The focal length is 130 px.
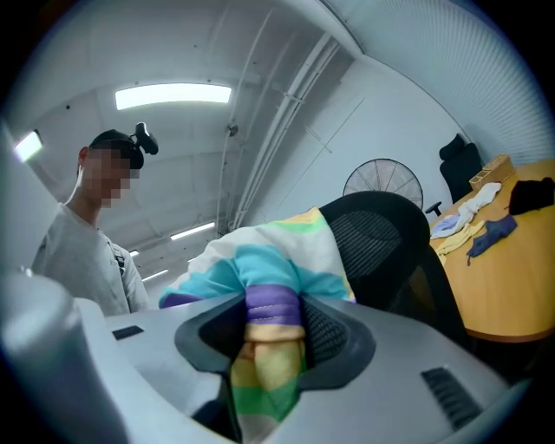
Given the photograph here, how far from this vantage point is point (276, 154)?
8.333ft

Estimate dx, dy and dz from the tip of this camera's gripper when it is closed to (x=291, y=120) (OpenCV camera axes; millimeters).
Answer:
(217, -1626, 1540)

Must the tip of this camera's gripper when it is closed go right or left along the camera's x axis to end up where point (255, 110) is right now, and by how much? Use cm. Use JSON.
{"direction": "left", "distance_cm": 36.6}

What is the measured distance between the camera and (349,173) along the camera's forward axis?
5.260ft

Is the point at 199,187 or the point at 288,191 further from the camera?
the point at 199,187

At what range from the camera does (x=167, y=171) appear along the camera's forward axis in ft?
6.971

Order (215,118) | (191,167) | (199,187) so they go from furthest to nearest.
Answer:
(199,187)
(191,167)
(215,118)

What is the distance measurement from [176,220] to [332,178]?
4.195 m

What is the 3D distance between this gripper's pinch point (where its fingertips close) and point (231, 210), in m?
4.308

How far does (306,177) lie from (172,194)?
3.105 meters

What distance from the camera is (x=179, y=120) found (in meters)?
1.502

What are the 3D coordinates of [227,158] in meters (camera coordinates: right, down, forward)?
(-1.122, -1.512, 2.630)

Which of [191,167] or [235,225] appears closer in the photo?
[191,167]

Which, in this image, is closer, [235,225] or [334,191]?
[334,191]

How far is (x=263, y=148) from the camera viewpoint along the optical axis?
6.364ft

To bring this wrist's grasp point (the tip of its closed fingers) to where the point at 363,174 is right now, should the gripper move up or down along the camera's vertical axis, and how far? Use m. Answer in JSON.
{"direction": "up", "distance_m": 0.549}

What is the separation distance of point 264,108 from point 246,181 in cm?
173.3

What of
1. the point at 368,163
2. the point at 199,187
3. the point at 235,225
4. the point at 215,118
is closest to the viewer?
the point at 368,163

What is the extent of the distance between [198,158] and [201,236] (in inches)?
127.49

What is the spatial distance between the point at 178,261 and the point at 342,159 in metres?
6.185

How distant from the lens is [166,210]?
2828 millimetres

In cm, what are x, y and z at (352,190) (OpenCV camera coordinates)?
(76.6, -36.4, 121.1)

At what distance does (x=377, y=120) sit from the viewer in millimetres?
1064

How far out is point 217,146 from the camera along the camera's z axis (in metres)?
2.349

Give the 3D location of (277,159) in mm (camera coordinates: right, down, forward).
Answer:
(-15, -1381, 2569)

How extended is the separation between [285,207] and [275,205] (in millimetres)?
358

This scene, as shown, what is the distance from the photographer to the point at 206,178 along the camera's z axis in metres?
2.880
